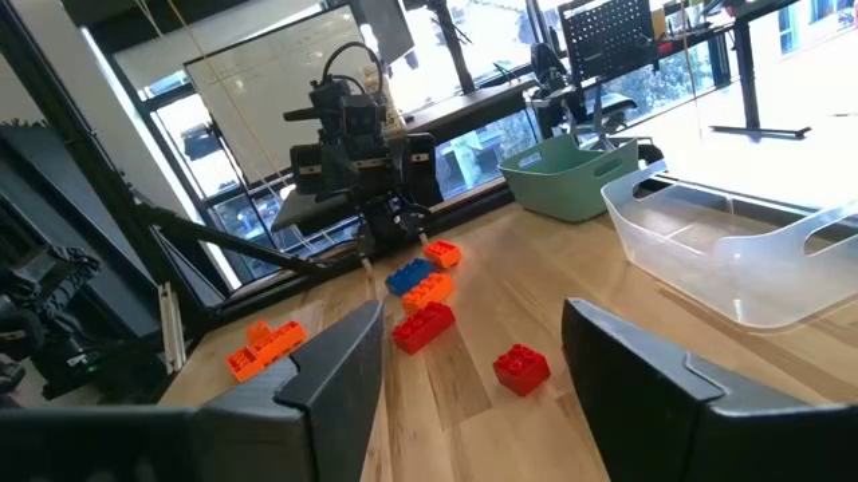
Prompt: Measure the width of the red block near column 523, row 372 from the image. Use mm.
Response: Roughly 39 mm

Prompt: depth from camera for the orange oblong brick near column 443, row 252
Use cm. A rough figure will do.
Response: Roughly 62 cm

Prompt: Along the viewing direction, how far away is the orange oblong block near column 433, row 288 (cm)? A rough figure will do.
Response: Roughly 53 cm

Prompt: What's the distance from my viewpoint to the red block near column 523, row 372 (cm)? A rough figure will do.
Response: Roughly 34 cm

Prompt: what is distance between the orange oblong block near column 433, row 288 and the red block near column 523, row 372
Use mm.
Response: Roughly 213 mm

